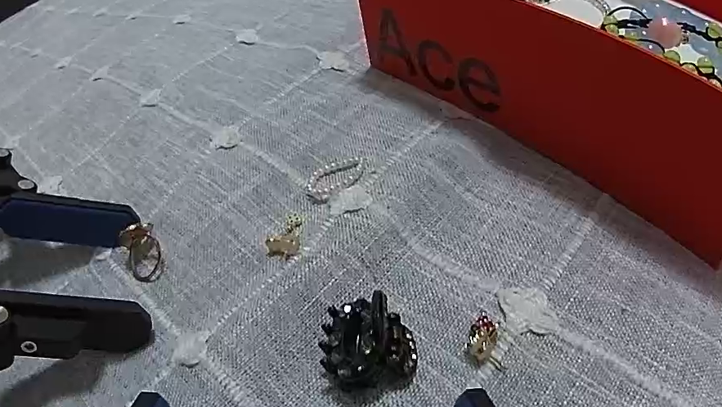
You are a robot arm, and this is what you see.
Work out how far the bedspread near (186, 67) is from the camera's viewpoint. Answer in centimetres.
Approximately 26.0 cm
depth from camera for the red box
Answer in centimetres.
Approximately 13.5 cm
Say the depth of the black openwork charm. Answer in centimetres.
Approximately 12.2 cm
